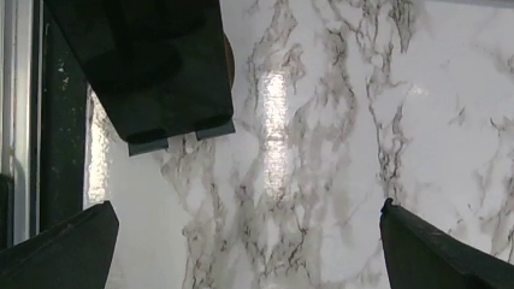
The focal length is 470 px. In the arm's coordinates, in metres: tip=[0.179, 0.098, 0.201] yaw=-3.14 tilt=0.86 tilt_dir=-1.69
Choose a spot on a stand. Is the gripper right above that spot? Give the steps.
Stand: pixel (153, 147)
Spot straight below the gripper: (221, 177)
Offset right in the image: about -0.043 m
Offset up in the image: about 0.021 m
Image right, in the arm's axes = (cos(yaw), sin(yaw)) = (cos(-3.14), sin(-3.14)) = (-1.000, -0.002)
Image up, in the arm's axes = (-sin(yaw), cos(yaw)) = (0.002, -1.000)
Move = offset right * image right + offset up * image up = -0.043 * (-1.000, -0.002) + 0.021 * (0.002, -1.000) = (0.043, -0.021) m
New position = tip + move = (0.179, 0.098) + (0.043, -0.021) = (0.222, 0.077) m
Distance to move = sqrt(0.043^2 + (-0.021)^2) = 0.048 m
Lined up (within 0.02 m)? 0.048 >= 0.02, so no
